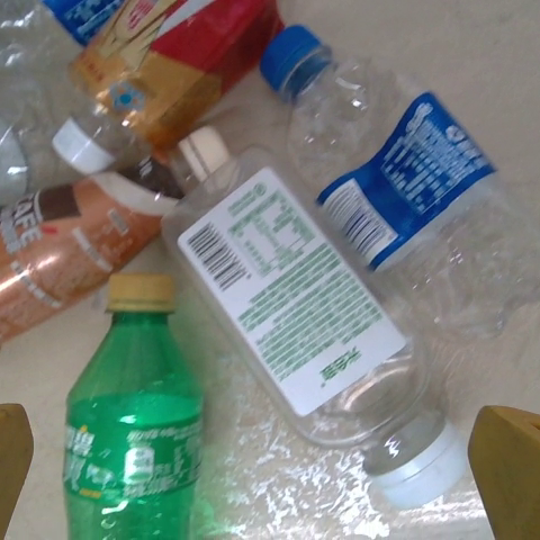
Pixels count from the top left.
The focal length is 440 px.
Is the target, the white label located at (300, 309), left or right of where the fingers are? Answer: right
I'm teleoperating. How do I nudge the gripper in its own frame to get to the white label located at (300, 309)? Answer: right 2.0 cm, down 2.4 cm, forward 8.5 cm
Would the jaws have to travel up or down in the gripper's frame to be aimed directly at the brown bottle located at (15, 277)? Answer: down
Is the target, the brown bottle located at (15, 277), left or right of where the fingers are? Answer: left
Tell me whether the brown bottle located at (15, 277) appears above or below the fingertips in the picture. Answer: above
